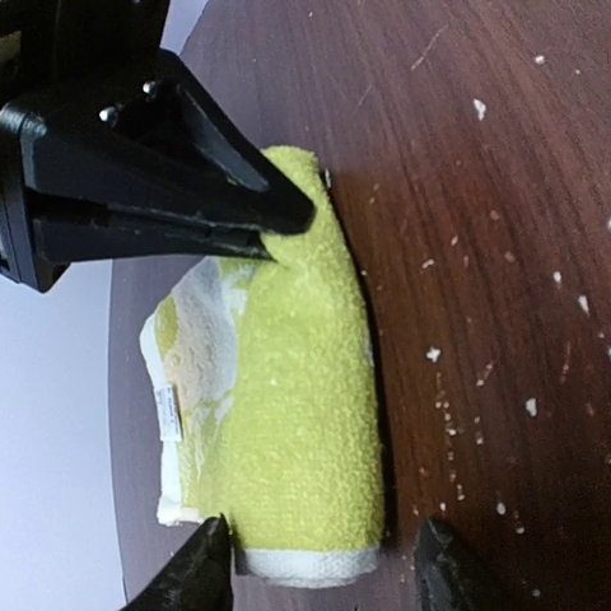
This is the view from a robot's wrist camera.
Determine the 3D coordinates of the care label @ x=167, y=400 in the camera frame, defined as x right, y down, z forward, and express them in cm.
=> (-8.2, 4.5, 22.2)
